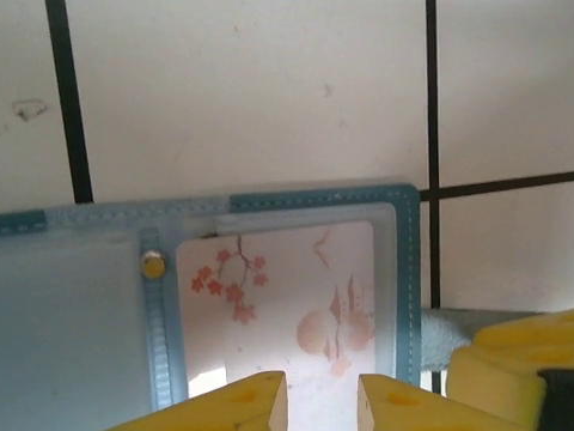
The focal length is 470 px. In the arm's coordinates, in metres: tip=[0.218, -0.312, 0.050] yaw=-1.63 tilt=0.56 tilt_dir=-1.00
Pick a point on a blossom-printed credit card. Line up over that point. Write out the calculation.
Blossom-printed credit card: at (279, 298)
Spot straight below the gripper: (255, 329)
Offset right in the picture ≈ 0.008 m
Offset up in the picture ≈ 0.007 m
Picture right, in the arm's axes = (cos(yaw), sin(yaw)) = (cos(-1.63), sin(-1.63)) = (-0.059, -0.998)
Picture up, in the arm's axes = (-sin(yaw), cos(yaw)) = (0.998, -0.059)
Move = offset right × picture right + offset up × picture up = 0.008 × (-0.059, -0.998) + 0.007 × (0.998, -0.059) = (0.007, -0.008) m
Target = tip + move = (0.218, -0.312) + (0.007, -0.008) = (0.225, -0.320) m
Length of the move = √(0.007² + (-0.008)²) = 0.011 m
Lined up to begin with (within 0.02 m)? 0.011 < 0.02, so yes
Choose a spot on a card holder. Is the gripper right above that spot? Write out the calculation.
Card holder: at (59, 327)
Spot straight below the gripper: (255, 329)
Offset right in the picture ≈ -0.048 m
Offset up in the picture ≈ 0.008 m
Picture right, in the arm's axes = (cos(yaw), sin(yaw)) = (cos(-1.63), sin(-1.63)) = (-0.059, -0.998)
Picture up, in the arm's axes = (-sin(yaw), cos(yaw)) = (0.998, -0.059)
Move = offset right × picture right + offset up × picture up = -0.048 × (-0.059, -0.998) + 0.008 × (0.998, -0.059) = (0.011, 0.047) m
Target = tip + move = (0.218, -0.312) + (0.011, 0.047) = (0.229, -0.265) m
Length of the move = √(0.011² + 0.047²) = 0.048 m
Lined up (within 0.02 m)? 0.048 ≥ 0.02, so no
